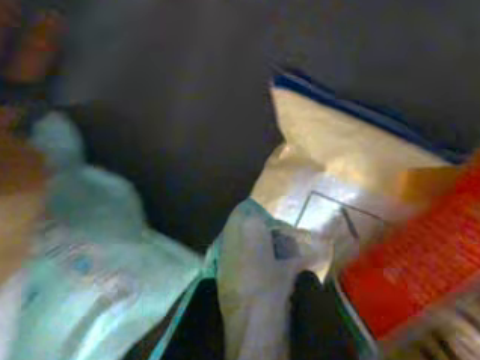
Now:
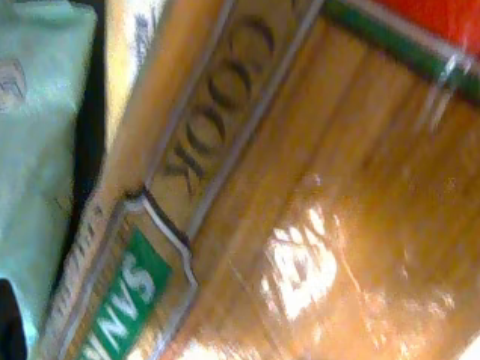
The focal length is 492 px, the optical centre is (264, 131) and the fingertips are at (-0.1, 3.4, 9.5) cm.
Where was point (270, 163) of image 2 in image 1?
out of view
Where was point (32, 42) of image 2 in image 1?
[149, 262]
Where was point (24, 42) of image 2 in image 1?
[144, 261]
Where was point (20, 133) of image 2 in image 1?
[117, 330]
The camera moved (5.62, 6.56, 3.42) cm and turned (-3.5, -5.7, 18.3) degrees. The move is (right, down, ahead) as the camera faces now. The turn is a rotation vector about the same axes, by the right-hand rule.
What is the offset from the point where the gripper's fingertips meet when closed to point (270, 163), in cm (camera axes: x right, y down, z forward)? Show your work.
In image 1: out of view, so can't triangulate
Depth ~ 7.6 cm
Right of the camera = (x - centre x) * depth / focal length = (270 - 264) * 7.6 / 492 = 0.1 cm
Down from the camera = (y - centre y) * depth / focal length = (163 - 131) * 7.6 / 492 = 0.5 cm
From the fingertips = (right, down, depth) - fingertips = (0.1, 0.5, 7.6) - (-0.1, 3.4, 9.5) = (0.2, -2.9, -1.9) cm
Between the fingers? no
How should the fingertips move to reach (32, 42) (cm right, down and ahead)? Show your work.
In image 1: (149, 262)
Lens distortion: small
With the camera's turn undone = (149, 262) rotated by (3.5, 5.7, -18.3) degrees = (241, 250)
Shift in x = 241 - 32 = 209 px
Pixels from centre = 241 - 264 = -23 px
Depth = (focal length * move right - pixels from centre * move ahead) / shift = (492 * 5.62 - (-23) * 3.42) / 209 = (2765.04 - (-78.66)) / 209 = 2843.7 / 209 = 13.6 cm
Right of the camera = (x - centre x) * depth / focal length = (32 - 264) * 13.6 / 492 = -6.4 cm
Down from the camera = (y - centre y) * depth / focal length = (42 - 131) * 13.6 / 492 = -2.5 cm
From the fingertips = (right, down, depth) - fingertips = (-6.4, -2.5, 13.6) - (-0.1, 3.4, 9.5) = (-6.3, -5.9, 4.1) cm
Between the fingers? no
